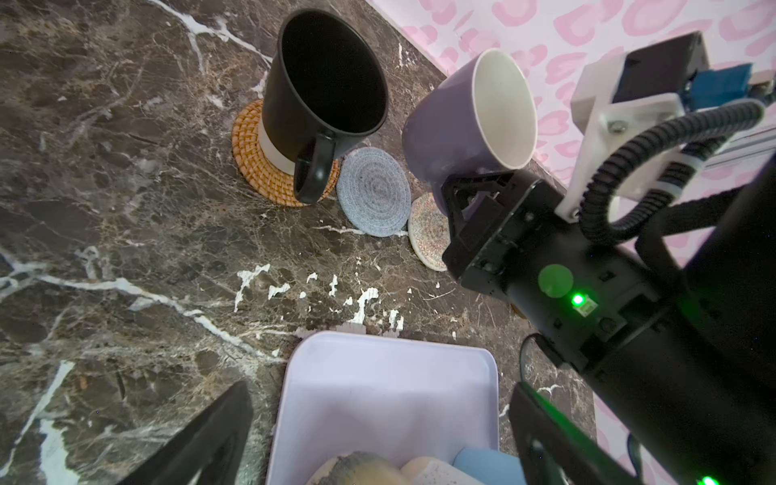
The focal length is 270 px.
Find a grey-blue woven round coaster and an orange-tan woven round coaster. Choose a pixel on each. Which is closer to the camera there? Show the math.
Grey-blue woven round coaster: pixel (374, 191), depth: about 32.6 cm
Orange-tan woven round coaster: pixel (251, 150), depth: about 25.2 cm
Depths: 25.2 < 32.6
Closer to the camera: orange-tan woven round coaster
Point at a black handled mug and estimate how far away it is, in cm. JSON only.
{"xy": [327, 84], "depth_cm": 23.9}
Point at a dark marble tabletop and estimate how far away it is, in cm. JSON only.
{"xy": [125, 210], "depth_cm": 19.6}
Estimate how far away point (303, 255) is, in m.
0.268
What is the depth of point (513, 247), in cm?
14.7
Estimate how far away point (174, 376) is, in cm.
19.5
